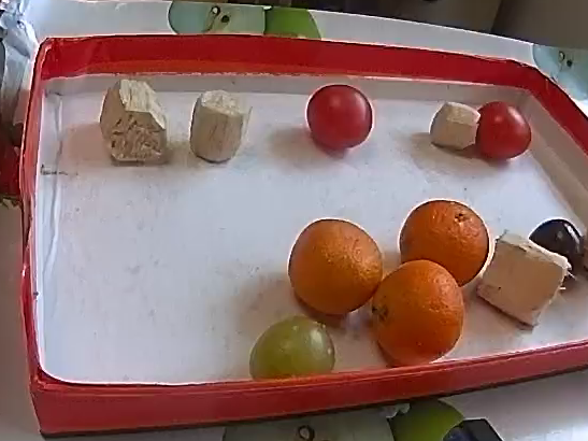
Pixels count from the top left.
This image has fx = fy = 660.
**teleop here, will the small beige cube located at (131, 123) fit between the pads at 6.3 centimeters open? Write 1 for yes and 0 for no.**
1

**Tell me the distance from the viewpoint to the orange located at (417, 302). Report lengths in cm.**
21.3 centimeters

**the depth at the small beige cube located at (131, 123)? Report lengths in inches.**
11.0 inches

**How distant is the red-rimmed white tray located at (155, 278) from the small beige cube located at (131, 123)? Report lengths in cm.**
7.4 centimeters

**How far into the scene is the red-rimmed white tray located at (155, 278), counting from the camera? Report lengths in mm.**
246 millimeters

